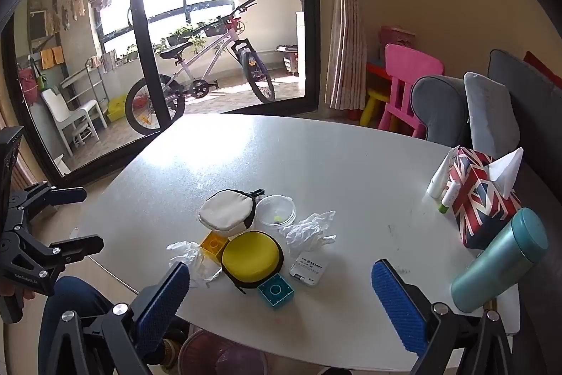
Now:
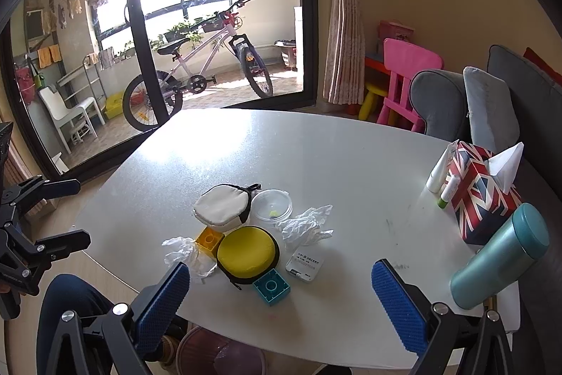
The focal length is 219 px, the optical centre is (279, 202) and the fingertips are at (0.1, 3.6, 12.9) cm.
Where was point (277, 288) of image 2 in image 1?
[281, 292]
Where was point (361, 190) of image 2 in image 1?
[363, 196]
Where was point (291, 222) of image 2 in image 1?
[295, 227]
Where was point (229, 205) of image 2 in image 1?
[234, 210]
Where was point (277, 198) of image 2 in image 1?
[281, 203]
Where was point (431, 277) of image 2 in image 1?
[432, 281]
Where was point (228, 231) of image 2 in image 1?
[232, 236]
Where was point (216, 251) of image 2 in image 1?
[221, 255]
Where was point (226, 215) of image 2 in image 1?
[231, 220]
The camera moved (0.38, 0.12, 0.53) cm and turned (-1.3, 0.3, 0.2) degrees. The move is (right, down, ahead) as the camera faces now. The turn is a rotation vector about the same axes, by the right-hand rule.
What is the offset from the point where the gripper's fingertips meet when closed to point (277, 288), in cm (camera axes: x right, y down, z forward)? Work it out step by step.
Match in image 1: (281, 292)
Lens distortion: small
With the camera's turn undone = (281, 292) rotated by (1.3, -0.3, -0.2) degrees = (280, 286)
Shift in x = 280 - 277 = 3 px, too small to triangulate
Estimated depth ≈ 23.7 cm
Right of the camera ≈ -0.3 cm
Down from the camera ≈ 9.9 cm
From the fingertips = (right, down, depth) - fingertips = (-0.3, 9.9, 23.7) - (0.1, 3.6, 12.9) = (-0.4, 6.3, 10.8) cm
Between the fingers? no
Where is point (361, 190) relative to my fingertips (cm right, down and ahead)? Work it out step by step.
Match in image 1: (363, 196)
Lens distortion: small
With the camera's turn undone = (363, 196) rotated by (1.3, -0.3, -0.2) degrees = (362, 191)
Shift in x = 362 - 361 = 1 px, too small to triangulate
Estimated depth ≈ 35.4 cm
Right of the camera ≈ 13.9 cm
Down from the camera ≈ -1.9 cm
From the fingertips = (right, down, depth) - fingertips = (13.9, -1.9, 35.4) - (0.1, 3.6, 12.9) = (13.8, -5.5, 22.5) cm
Between the fingers? no
